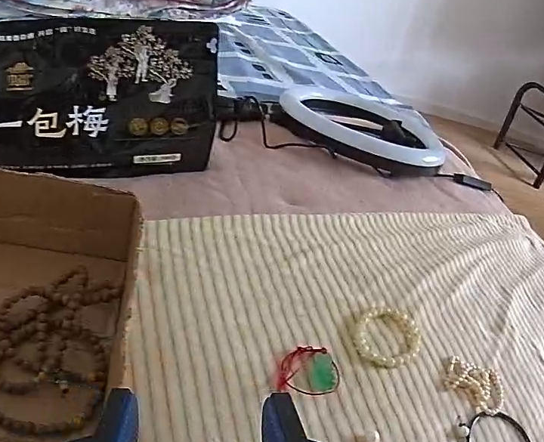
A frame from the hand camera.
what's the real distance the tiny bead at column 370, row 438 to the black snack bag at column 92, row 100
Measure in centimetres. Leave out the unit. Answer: 36.6
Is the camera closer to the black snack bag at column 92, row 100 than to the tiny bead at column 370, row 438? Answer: No
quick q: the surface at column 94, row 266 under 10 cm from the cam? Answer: No
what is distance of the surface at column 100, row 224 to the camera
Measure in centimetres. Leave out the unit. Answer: 31.7
